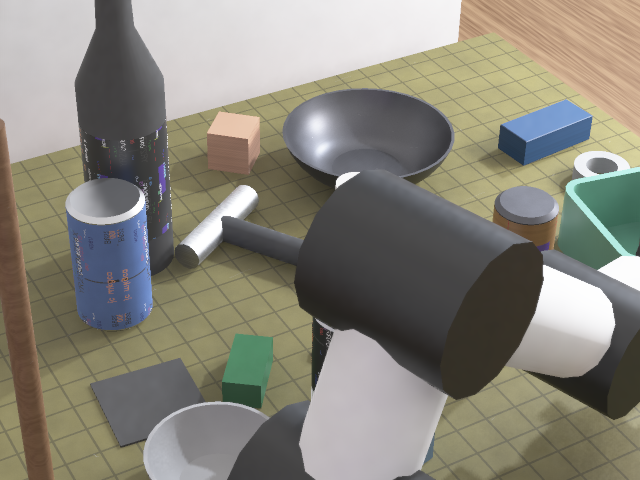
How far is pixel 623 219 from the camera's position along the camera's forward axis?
1338 mm

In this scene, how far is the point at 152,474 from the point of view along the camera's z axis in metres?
1.022

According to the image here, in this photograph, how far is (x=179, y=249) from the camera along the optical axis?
1272 mm

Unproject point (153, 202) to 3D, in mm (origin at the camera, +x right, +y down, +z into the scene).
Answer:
(-147, -33, 1226)

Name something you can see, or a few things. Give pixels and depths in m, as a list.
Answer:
- tile (145, 398): 1.136 m
- block (248, 370): 1.132 m

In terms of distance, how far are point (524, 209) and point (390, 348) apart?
430mm

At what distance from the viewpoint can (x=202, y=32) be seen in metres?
1.554

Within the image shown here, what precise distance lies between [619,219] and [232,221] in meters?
0.373

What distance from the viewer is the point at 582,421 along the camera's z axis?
112.6 centimetres

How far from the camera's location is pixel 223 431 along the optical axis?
1.089 m

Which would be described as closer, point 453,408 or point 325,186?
point 453,408

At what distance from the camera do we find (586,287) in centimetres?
96.0

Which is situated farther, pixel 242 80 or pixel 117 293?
pixel 242 80

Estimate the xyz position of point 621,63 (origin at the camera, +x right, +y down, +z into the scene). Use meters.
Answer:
(0.615, -0.360, 2.827)

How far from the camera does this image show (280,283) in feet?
4.148

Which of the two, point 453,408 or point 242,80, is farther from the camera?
point 242,80

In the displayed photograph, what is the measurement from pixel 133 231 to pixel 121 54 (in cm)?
14.7

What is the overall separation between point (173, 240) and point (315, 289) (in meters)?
0.583
